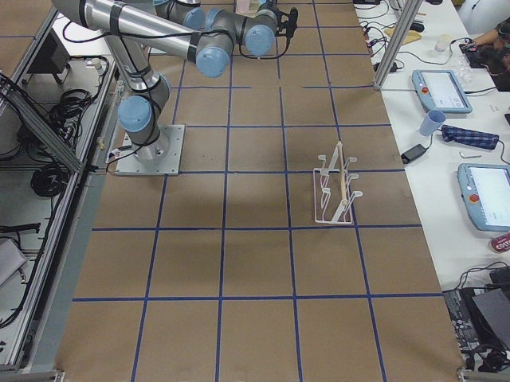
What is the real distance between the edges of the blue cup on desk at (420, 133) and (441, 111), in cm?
12.7
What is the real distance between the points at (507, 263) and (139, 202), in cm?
136.0
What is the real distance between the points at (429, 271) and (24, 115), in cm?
196.8
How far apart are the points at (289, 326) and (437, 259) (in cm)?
61.1
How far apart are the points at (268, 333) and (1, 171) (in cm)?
210.2
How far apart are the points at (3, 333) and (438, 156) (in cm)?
227.4
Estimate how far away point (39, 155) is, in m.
2.00
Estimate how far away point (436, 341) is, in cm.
87.6
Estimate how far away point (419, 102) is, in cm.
145.0
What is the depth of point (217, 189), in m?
1.14
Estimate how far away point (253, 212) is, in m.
1.09
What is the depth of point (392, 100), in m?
1.48
